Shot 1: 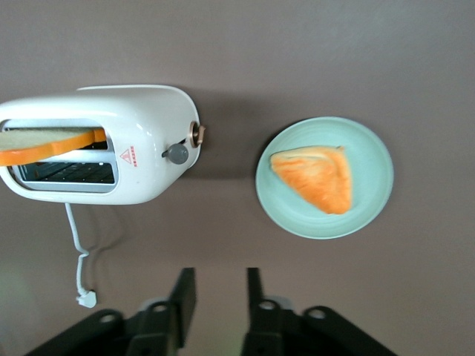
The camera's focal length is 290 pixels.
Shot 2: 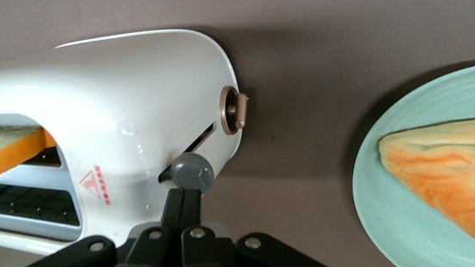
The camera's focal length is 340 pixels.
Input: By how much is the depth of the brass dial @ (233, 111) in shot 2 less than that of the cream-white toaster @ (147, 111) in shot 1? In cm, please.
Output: 4.7 cm
